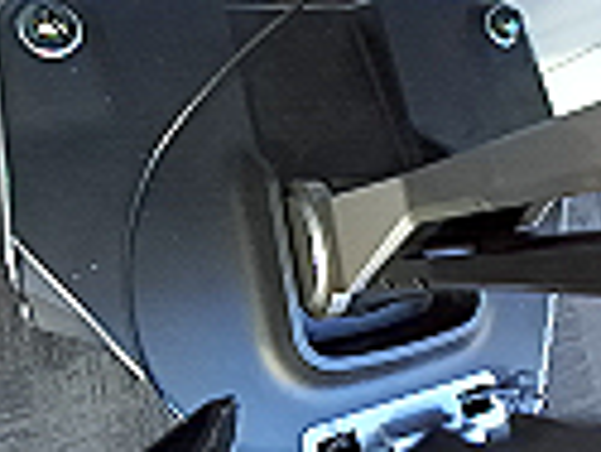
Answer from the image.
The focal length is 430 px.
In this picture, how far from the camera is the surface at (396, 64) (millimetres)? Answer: 530 mm.
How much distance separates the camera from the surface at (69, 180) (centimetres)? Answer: 38 cm.
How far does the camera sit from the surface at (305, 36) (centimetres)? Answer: 55 cm.
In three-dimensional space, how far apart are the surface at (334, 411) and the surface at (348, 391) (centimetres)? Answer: 2 cm.
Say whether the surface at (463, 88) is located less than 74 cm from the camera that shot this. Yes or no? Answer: Yes.
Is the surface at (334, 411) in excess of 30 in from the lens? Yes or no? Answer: No.
